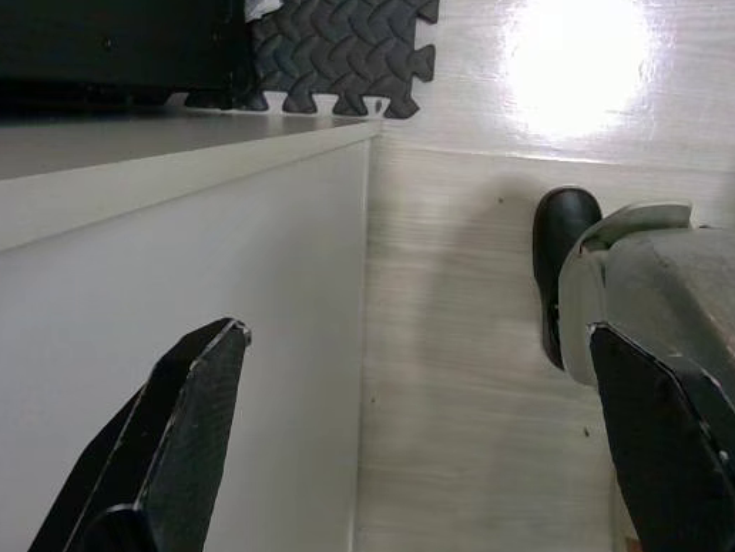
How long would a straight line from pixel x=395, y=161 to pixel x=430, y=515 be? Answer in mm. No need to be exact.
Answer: Around 421 millimetres, point to point.
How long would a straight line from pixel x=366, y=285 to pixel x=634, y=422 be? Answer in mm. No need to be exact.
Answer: Around 561 millimetres, point to point.
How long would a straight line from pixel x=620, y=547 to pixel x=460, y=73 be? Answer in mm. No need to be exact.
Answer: Around 556 millimetres, point to point.
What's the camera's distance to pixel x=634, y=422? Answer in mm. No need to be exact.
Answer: Looks like 94 millimetres.
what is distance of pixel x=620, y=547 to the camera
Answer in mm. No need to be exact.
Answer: 659 millimetres from the camera.
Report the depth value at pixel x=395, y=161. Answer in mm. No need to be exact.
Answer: Somewhere near 617 millimetres.
